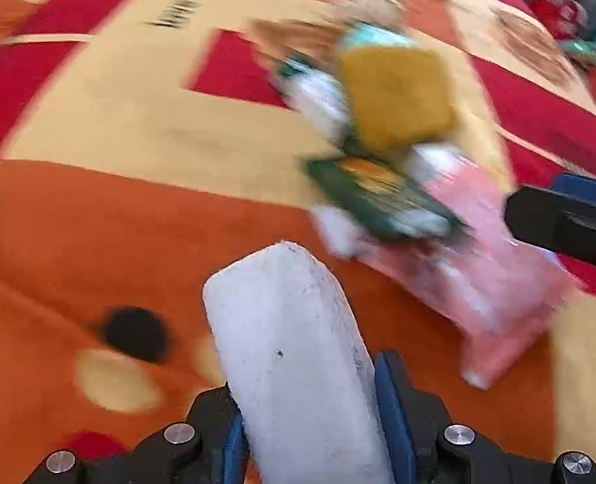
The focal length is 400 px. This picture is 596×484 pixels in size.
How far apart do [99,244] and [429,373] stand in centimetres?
17.9

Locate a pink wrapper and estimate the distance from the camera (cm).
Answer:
[494,281], 17.7 cm

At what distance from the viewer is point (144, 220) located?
0.660ft

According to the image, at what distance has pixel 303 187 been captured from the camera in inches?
9.11

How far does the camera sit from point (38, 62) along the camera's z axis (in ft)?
0.82

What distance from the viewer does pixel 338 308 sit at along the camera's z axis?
9.9 cm

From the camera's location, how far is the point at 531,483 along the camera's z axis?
6.2 centimetres

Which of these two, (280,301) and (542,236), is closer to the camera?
(280,301)

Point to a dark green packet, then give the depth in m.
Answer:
(383,196), 0.198 m

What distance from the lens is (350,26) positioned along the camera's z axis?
0.34 meters

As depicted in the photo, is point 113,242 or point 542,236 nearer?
point 542,236

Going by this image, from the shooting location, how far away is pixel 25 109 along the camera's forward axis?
224 mm

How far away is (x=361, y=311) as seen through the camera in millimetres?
196

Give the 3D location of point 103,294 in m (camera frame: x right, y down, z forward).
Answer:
(-0.094, 0.024, 0.177)

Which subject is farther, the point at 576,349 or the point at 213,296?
the point at 576,349

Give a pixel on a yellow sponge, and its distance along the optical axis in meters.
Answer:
(399, 95), 0.228 meters

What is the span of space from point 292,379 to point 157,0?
368 mm

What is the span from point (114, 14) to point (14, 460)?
34.7 centimetres

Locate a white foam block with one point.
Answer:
[311, 412]

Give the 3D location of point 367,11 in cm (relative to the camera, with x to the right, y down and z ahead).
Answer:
(6.0, -21.1, 32.1)

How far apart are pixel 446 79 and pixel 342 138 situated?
96 mm
